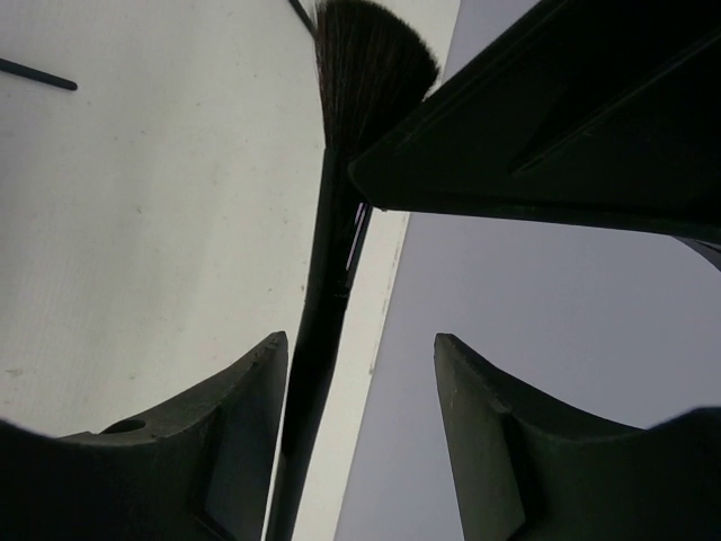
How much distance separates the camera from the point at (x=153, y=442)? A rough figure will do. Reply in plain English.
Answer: About 6 centimetres.
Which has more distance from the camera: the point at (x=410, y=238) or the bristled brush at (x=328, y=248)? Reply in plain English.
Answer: The point at (x=410, y=238), it's more distant.
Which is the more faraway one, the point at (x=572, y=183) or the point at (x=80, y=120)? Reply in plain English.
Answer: The point at (x=80, y=120) is farther.
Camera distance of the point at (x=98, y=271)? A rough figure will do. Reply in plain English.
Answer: About 24 centimetres from the camera.
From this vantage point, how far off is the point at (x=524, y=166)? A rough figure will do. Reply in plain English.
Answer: Depth: 9 centimetres.
